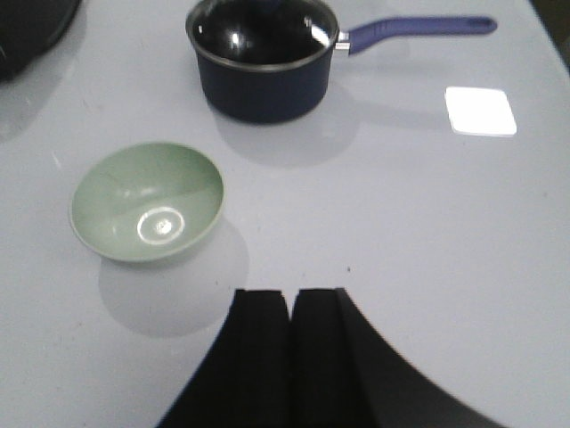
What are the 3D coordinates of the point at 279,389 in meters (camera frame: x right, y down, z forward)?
(-0.001, 0.033, 0.078)

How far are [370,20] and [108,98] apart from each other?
0.390 metres

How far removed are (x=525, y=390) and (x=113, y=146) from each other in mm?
462

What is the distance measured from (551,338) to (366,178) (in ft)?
0.729

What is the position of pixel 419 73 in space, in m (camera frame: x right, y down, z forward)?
(0.181, -0.172, 0.583)

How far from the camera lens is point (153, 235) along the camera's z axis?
1.409ft

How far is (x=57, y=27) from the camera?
61.5 cm

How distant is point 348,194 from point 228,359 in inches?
15.32

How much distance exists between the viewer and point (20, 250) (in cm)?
41.6

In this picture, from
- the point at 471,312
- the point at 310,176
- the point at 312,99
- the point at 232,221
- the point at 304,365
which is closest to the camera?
the point at 304,365

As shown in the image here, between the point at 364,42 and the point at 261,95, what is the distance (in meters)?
0.133

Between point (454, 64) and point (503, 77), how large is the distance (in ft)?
0.210

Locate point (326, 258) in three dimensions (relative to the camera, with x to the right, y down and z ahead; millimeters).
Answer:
(42, 52, 419)

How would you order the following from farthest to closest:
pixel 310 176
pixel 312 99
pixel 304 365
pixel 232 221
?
pixel 312 99
pixel 310 176
pixel 232 221
pixel 304 365

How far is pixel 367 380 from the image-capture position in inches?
3.08

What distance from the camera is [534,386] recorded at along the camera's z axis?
357 mm

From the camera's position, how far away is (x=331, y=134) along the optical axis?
1.693 ft

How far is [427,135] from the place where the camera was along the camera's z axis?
518 mm

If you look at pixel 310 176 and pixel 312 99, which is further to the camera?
pixel 312 99

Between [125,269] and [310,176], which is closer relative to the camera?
[125,269]

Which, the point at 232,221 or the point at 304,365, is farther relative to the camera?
the point at 232,221

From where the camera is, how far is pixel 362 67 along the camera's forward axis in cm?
59.0

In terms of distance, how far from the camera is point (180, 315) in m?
0.383
